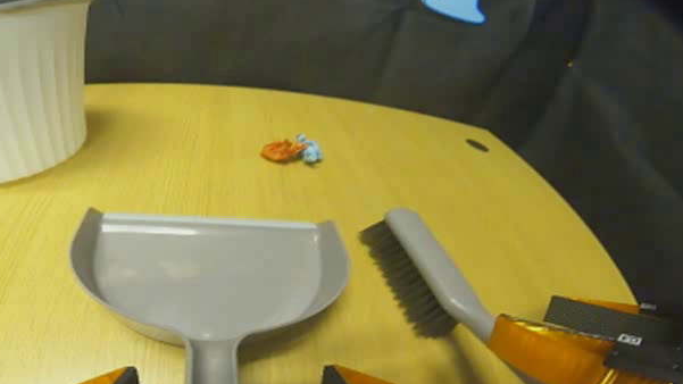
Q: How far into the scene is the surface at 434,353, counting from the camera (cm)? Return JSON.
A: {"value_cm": 25.6}
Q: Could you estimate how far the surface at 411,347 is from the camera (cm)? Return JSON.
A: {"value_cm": 25.6}
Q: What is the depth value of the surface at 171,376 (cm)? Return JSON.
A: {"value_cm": 17.2}
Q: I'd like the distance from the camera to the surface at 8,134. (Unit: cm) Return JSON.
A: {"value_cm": 22.7}
